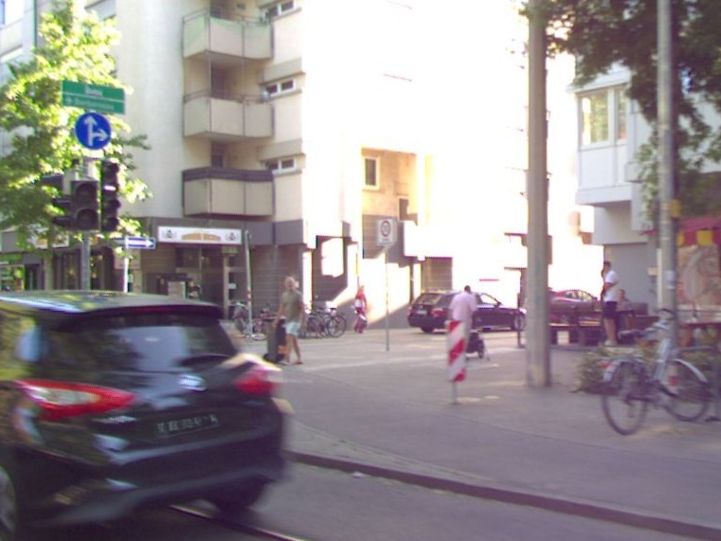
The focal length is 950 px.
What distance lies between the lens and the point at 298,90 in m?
33.0

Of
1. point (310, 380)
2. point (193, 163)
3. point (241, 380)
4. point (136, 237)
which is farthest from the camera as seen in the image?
point (193, 163)

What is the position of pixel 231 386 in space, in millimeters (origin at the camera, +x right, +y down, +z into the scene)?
(-652, 586, 5079)

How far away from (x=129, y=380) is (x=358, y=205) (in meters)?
29.0

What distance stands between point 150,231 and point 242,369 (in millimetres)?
24664

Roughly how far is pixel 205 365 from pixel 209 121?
28738mm

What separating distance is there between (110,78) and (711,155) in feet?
86.8

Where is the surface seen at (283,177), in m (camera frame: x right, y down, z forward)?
(-2.55, -3.10, 33.37)

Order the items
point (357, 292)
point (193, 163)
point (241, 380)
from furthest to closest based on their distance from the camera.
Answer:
1. point (193, 163)
2. point (357, 292)
3. point (241, 380)

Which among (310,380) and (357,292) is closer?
(310,380)

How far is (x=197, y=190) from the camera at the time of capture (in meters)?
33.3

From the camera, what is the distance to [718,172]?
13543 mm

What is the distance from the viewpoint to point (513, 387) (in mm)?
13669

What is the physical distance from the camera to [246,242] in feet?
111

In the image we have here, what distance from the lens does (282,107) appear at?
110 feet

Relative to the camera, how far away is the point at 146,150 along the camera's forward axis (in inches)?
1229

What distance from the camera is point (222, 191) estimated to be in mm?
33184

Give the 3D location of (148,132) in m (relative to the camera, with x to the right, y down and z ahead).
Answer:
(-7.09, -4.60, 33.81)

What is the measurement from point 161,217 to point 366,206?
7407 millimetres

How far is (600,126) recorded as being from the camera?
22652 mm

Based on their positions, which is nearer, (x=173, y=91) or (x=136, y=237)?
(x=136, y=237)

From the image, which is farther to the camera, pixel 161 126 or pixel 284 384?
pixel 161 126

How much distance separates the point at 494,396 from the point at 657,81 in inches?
192
